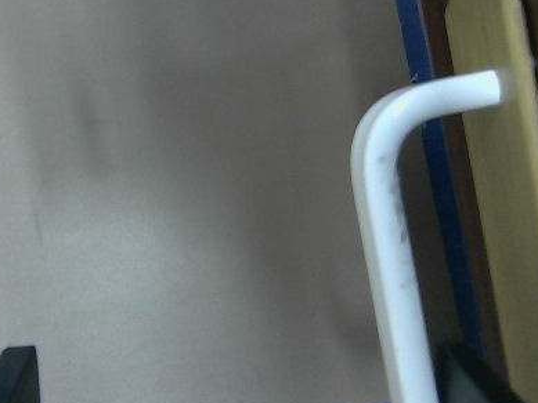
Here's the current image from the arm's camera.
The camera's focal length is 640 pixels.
To point the jaws dead-on at the white handle at x=381, y=133, how much should they move horizontally and vertically in the gripper frame? 4.1 centimeters right, 5.4 centimeters up
How far forward must the end effector still travel before its fingertips draw even with the white handle at x=381, y=133? 1.9 centimeters
